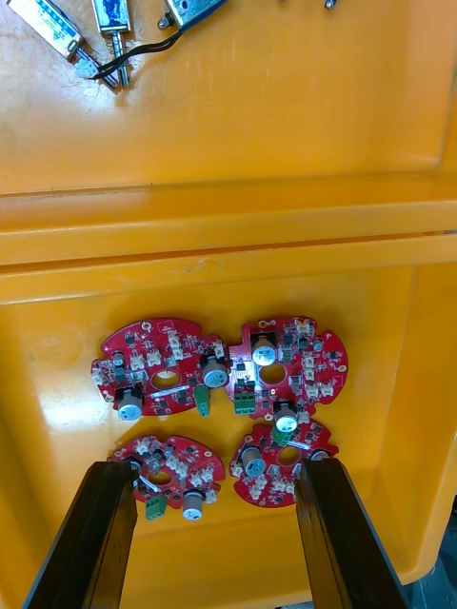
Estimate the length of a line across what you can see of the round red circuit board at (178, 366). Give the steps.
Physical size: about 9.0 cm
Opposite edges: (91, 366), (228, 366)
Apparent size = 228 - 91 = 137 px
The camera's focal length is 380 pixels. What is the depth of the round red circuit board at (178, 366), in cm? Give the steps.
Distance = focal length * physical size / apparent size = 380 * 9.0 / 137 = 25.0 cm
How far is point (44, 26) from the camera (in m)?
0.166
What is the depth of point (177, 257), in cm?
16.7
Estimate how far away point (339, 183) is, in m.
0.214
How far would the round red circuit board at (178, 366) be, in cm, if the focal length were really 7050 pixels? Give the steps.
Distance = focal length * physical size / apparent size = 7050 * 9.0 / 137 = 463.1 cm
